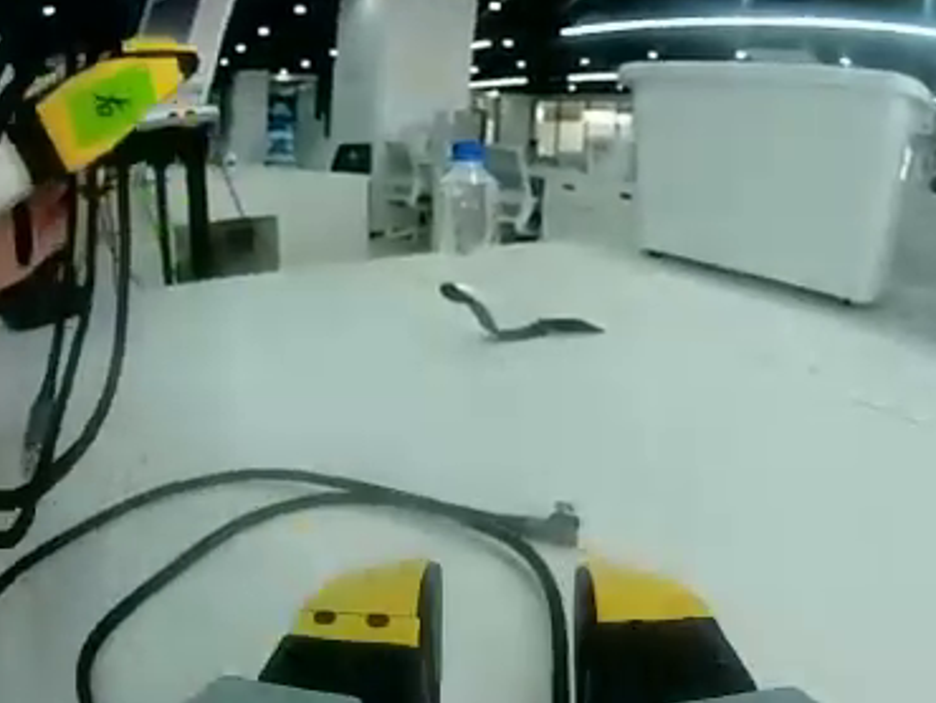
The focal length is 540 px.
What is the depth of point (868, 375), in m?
0.358
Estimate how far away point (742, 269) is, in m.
0.658
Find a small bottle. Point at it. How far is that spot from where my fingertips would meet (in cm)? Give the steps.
Where the fingertips would meet: at (569, 526), depth ≈ 12.8 cm
Small bottle: at (469, 193), depth ≈ 49.4 cm
Forward = object depth - fingertip depth = 49.4 - 12.8 = 36.6 cm
Right of the fingertips ≈ -6.3 cm
Down from the fingertips ≈ -16.3 cm
Distance = √(forward² + right² + down²) = √(36.6² + (-6.3)² + (-16.3)²) = 40.6 cm
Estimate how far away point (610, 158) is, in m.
3.082
